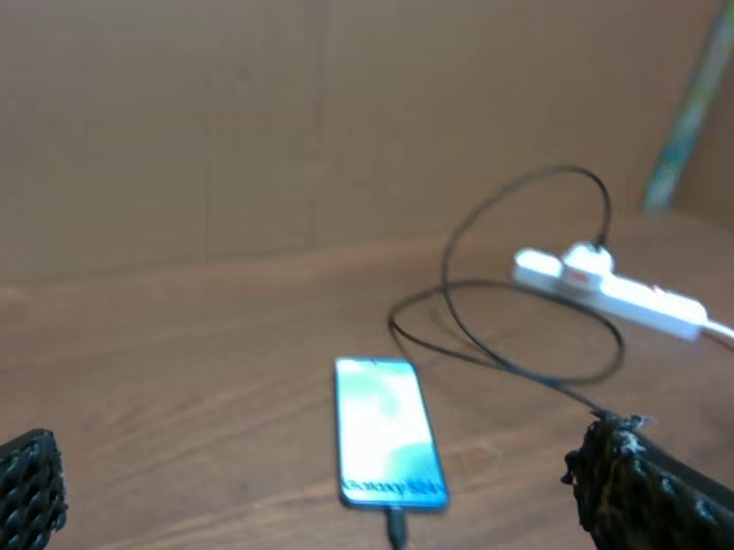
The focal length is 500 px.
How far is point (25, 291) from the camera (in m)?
0.574
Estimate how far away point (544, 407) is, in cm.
44.8
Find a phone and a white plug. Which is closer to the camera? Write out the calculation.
Phone: pixel (391, 478), depth ≈ 36.1 cm
White plug: pixel (577, 277), depth ≈ 59.2 cm
Compare the depths: 36.1 < 59.2
Closer: phone
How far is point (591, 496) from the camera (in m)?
0.093
